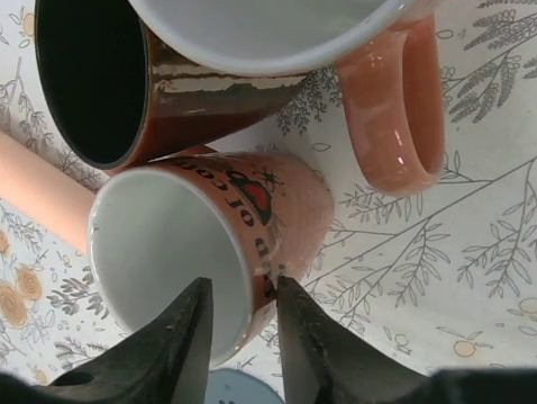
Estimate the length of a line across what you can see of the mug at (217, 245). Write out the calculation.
Real size ≈ 6.9 cm
Edges: (96, 196), (294, 277)
Apparent size = √((294 − 96)² + (277 − 196)²) = 214 px
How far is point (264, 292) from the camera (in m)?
0.142
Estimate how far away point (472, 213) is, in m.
0.187
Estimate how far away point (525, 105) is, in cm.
16.7
